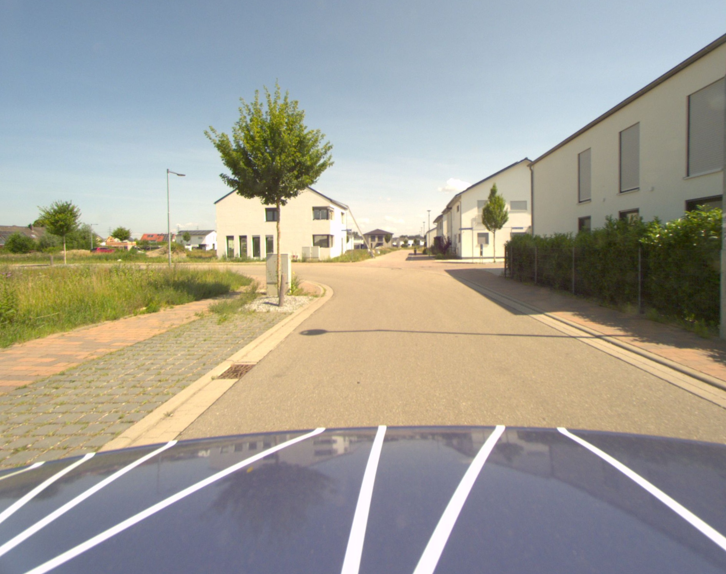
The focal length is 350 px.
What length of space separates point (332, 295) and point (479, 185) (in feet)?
78.0

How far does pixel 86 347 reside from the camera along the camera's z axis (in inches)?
249

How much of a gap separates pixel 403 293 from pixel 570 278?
17.3ft

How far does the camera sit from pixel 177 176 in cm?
2264

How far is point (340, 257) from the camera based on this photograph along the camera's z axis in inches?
1441

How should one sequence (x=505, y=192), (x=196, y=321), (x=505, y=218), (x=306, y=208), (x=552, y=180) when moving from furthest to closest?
1. (x=306, y=208)
2. (x=505, y=192)
3. (x=505, y=218)
4. (x=552, y=180)
5. (x=196, y=321)

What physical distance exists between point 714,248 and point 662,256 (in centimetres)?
88

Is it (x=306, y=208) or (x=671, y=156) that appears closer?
(x=671, y=156)

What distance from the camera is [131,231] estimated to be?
246ft

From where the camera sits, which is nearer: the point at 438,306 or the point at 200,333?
the point at 200,333

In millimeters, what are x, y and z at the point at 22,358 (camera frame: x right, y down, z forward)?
(-5147, 1047, 5767)

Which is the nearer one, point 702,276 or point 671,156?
point 702,276

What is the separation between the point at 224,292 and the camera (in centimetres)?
1235

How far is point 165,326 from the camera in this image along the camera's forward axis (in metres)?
7.90

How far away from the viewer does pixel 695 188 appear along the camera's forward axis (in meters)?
8.00

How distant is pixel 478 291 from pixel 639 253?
576 cm

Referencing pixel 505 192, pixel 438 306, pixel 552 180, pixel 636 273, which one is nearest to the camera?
pixel 636 273

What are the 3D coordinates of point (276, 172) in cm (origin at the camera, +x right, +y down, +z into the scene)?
(-223, -301, 901)

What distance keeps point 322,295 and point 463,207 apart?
23126 mm

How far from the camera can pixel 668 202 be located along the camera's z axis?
8929 mm

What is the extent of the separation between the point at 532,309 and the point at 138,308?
371 inches

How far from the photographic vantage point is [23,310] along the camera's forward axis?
679 centimetres

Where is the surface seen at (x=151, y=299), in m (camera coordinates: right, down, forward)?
(-5.14, 0.25, 8.97)
